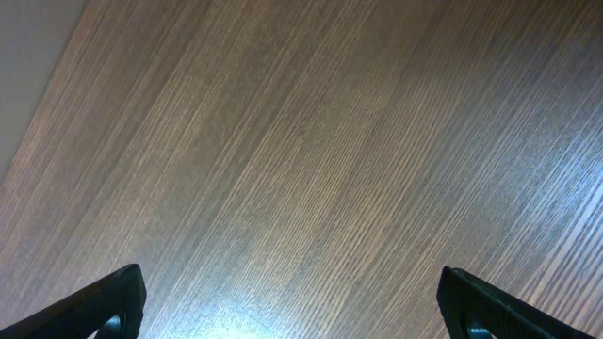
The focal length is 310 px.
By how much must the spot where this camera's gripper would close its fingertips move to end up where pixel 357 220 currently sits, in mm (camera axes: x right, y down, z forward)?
(52, 11, 174)

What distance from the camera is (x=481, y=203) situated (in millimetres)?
251

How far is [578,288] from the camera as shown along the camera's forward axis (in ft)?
0.77

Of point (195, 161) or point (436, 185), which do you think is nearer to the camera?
point (436, 185)

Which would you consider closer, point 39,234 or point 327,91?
point 327,91

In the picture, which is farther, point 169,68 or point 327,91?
point 169,68

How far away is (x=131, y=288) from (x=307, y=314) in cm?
21.7

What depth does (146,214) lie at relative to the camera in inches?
12.12

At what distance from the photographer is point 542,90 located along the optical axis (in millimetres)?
248

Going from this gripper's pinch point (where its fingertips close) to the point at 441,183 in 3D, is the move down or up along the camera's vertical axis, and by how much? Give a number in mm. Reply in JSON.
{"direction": "up", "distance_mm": 22}

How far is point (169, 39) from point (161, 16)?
2.8cm

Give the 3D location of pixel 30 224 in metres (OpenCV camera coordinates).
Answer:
(-0.296, 0.062, 0.334)

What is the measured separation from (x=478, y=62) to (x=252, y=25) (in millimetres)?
209

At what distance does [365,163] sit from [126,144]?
0.24m

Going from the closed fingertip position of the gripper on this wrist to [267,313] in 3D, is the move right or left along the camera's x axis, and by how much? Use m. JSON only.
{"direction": "left", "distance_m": 0.029}

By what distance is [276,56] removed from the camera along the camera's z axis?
293mm

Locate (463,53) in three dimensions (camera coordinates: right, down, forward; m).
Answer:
(0.142, -0.099, 0.262)

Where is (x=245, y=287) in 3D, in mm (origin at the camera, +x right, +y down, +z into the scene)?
(-50, 111, 284)

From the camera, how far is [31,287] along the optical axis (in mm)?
328

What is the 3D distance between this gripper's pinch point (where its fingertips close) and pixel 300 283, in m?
0.19

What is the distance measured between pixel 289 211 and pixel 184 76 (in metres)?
0.17

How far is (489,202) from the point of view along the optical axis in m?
0.25

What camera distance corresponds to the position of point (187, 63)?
0.31 meters

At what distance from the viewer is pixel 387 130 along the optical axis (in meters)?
0.27

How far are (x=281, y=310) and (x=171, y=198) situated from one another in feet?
0.50
